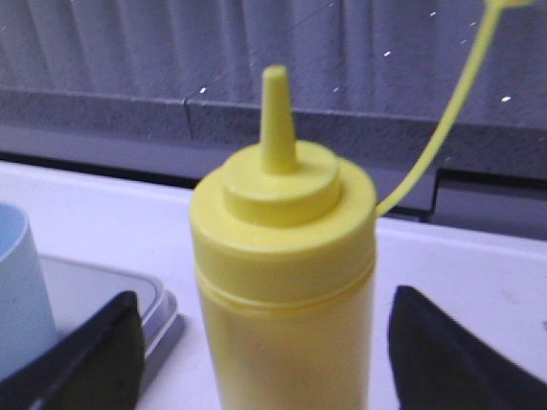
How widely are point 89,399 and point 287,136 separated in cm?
9.3

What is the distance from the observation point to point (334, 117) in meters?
0.39

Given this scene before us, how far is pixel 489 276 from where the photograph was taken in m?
0.35

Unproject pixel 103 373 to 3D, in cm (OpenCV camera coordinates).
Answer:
(-3.2, 3.2, 9.0)

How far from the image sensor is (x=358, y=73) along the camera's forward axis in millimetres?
461

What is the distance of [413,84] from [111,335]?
0.39 m

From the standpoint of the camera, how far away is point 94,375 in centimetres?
8.5

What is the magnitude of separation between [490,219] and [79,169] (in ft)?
1.46

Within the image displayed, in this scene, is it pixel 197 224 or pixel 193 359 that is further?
pixel 193 359

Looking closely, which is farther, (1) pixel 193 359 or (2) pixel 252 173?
(1) pixel 193 359

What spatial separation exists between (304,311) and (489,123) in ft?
0.85

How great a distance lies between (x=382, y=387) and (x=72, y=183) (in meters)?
0.40

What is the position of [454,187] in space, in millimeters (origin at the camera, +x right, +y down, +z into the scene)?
(150, -15, 396)

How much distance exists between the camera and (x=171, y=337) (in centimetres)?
32.4

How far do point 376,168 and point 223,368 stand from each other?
0.26 meters

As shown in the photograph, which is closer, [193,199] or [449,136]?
[193,199]

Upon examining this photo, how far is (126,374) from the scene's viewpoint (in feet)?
0.34

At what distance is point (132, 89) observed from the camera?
18.42 inches

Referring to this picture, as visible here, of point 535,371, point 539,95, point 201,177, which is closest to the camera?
point 535,371

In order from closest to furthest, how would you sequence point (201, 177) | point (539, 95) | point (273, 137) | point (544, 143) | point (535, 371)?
point (273, 137), point (535, 371), point (544, 143), point (539, 95), point (201, 177)

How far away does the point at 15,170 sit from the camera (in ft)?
1.84

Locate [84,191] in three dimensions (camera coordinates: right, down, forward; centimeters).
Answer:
(-20.3, -1.5, 50.6)

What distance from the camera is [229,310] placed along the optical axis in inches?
6.00
